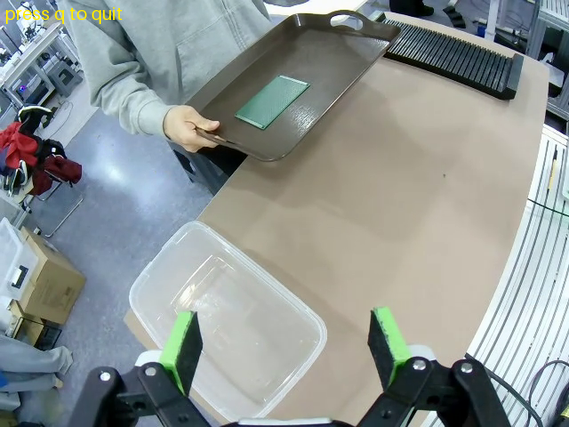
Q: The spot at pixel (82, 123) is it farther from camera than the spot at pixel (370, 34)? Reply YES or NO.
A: YES
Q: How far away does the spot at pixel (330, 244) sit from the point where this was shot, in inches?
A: About 22.9 in
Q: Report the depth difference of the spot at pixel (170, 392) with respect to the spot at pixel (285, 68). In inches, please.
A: About -21.0 in
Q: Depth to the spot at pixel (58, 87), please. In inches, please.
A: About 116.0 in
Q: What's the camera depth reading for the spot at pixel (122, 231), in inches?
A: About 73.0 in
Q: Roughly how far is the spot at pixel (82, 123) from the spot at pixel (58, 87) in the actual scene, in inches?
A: About 39.9 in
